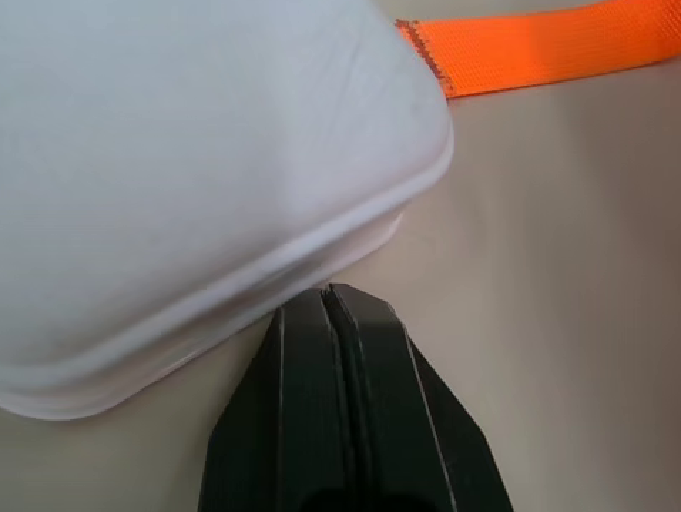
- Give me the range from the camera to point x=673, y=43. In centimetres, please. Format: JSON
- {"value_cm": 13.9}
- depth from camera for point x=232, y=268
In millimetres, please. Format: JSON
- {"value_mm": 68}
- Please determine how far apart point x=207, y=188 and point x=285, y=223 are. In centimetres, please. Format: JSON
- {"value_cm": 1.1}
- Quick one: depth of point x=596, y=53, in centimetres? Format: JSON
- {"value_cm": 13.9}
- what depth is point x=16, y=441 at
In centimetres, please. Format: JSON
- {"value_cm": 7.7}
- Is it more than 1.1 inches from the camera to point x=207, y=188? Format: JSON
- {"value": true}
